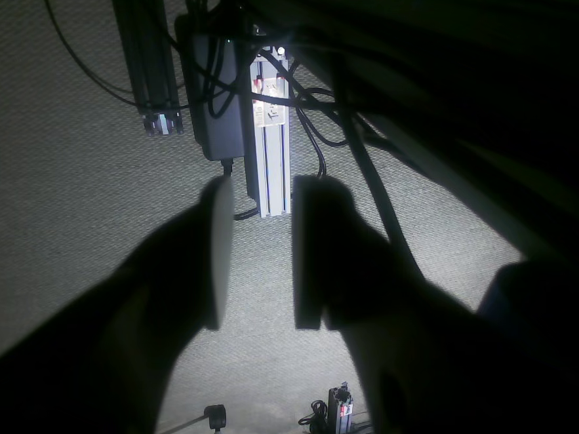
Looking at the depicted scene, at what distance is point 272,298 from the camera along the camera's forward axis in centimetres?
87.6

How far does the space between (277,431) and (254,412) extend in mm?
164

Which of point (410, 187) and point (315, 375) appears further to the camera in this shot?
point (315, 375)

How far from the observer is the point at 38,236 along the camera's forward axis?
0.642m

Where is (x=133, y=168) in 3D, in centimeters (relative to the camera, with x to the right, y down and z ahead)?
(-27.3, -8.4, 61.1)

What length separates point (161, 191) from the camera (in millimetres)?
647

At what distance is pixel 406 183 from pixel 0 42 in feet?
2.431

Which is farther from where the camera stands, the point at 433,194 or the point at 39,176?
the point at 433,194

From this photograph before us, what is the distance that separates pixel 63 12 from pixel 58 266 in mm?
463

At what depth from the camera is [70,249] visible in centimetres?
67.2

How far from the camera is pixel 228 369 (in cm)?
99.5

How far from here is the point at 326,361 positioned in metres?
1.074

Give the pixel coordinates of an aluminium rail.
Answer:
[269,149]

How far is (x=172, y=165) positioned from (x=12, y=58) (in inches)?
10.59

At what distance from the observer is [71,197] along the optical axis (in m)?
0.614

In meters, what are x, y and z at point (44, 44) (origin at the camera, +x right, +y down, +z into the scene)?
(-0.346, -0.243, 0.485)

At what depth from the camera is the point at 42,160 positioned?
568mm

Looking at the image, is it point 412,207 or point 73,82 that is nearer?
point 73,82
